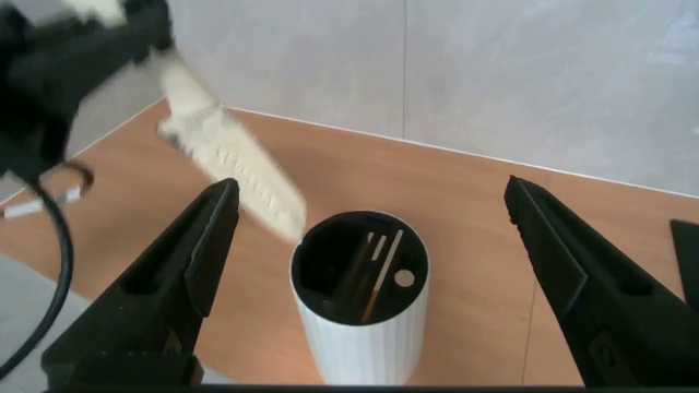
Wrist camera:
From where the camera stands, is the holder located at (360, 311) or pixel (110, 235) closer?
The holder located at (360, 311).
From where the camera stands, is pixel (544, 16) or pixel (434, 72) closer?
Pixel (544, 16).
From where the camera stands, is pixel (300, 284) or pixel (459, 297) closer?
Pixel (300, 284).
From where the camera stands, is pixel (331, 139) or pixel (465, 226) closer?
Pixel (465, 226).
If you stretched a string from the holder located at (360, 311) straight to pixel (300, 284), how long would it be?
Approx. 7.0 cm.
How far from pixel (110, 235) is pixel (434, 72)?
Approx. 75.3 cm.
